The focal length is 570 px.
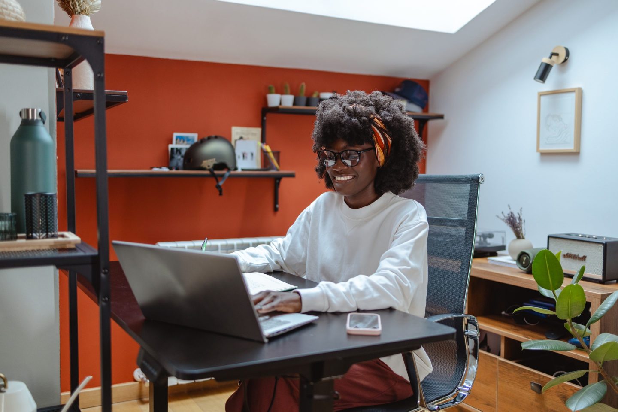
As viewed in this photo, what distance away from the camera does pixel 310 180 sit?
11.4ft

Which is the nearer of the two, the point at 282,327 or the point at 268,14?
the point at 282,327

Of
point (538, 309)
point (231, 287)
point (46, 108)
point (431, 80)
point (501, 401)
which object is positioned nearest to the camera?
point (231, 287)

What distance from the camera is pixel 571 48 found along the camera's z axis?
2.80 metres

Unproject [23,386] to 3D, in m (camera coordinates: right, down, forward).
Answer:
(-0.75, 0.47, 1.49)

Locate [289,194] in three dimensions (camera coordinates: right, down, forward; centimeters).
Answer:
(-11, -7, 340)

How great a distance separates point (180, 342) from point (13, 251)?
1.22ft

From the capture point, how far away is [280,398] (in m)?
1.45

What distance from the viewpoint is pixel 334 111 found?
1806 mm

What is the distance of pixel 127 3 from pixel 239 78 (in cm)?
79

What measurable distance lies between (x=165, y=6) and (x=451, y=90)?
1825 mm

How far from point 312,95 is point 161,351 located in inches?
97.7

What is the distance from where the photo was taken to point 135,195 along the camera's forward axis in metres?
2.99

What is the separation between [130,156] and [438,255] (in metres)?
1.80

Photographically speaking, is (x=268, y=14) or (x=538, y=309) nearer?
(x=538, y=309)

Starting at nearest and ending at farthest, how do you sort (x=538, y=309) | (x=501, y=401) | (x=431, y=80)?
(x=538, y=309)
(x=501, y=401)
(x=431, y=80)

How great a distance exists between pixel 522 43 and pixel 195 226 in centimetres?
203

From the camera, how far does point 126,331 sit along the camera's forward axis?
1.23 metres

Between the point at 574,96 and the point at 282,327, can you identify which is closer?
the point at 282,327

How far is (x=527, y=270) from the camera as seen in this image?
2.62 metres

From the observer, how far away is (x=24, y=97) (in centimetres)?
171

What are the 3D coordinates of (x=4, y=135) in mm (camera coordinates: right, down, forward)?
(-899, -209, 1685)

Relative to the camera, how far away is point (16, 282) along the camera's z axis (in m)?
1.71
